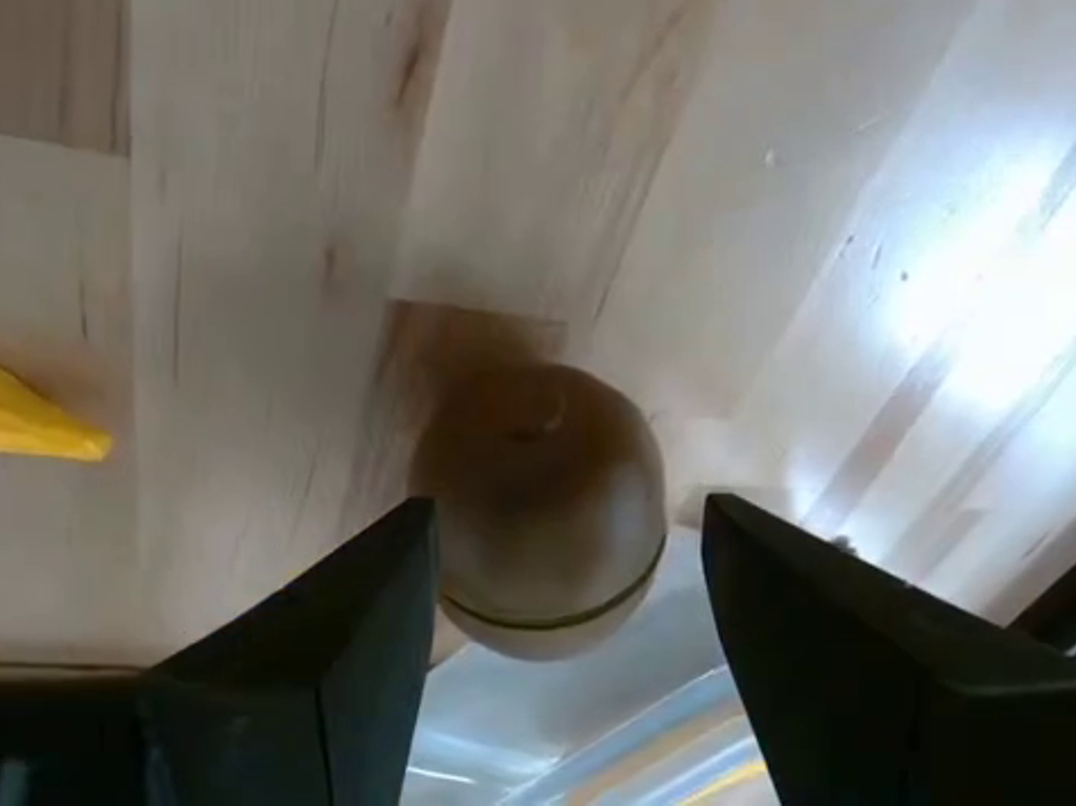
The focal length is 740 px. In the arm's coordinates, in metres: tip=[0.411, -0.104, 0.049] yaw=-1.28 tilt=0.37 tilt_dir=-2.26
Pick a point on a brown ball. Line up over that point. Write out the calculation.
Brown ball: at (538, 458)
Spot straight below the gripper: (542, 429)
Gap right in the picture: about -0.002 m
Gap up in the picture: about -0.004 m
Picture right, in the arm's axes = (cos(yaw), sin(yaw)) = (cos(-1.28), sin(-1.28)) = (0.287, -0.958)
Picture up, in the arm's axes = (-sin(yaw), cos(yaw)) = (0.958, 0.287)
Move = gap right * picture right + gap up * picture up = -0.002 * (0.287, -0.958) + (-0.004) * (0.958, 0.287) = (-0.004, 0.001) m
Goal = tip + move = (0.411, -0.104) + (-0.004, 0.001) = (0.407, -0.103) m
Distance to move = sqrt((-0.004)^2 + 0.001^2) = 0.004 m
Lined up to begin with (within 0.02 m)? 0.004 < 0.02, so yes
